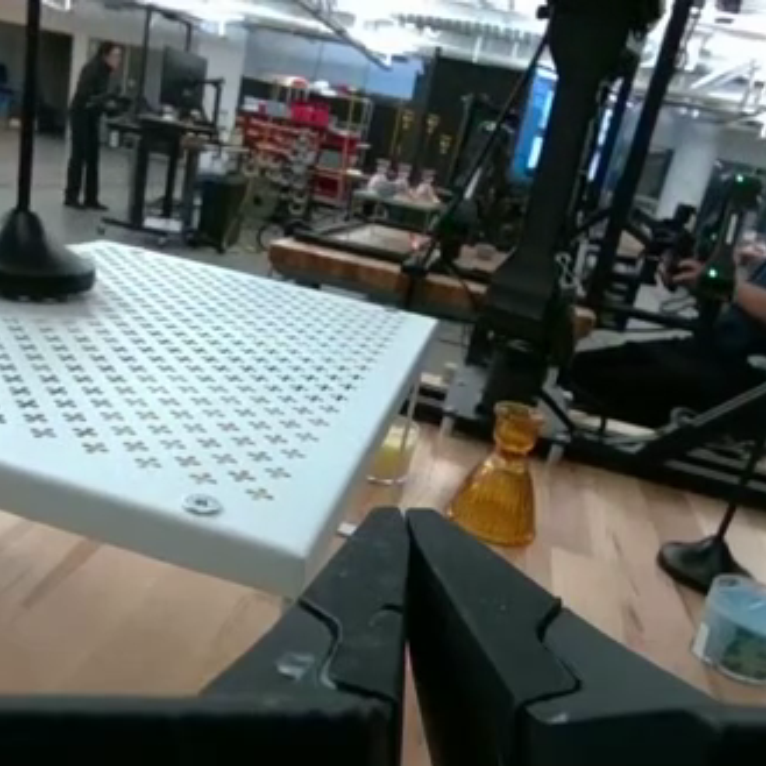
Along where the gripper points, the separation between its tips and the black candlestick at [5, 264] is 23.3 cm.
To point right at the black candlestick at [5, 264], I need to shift 15.3 cm left and 1.0 cm up.
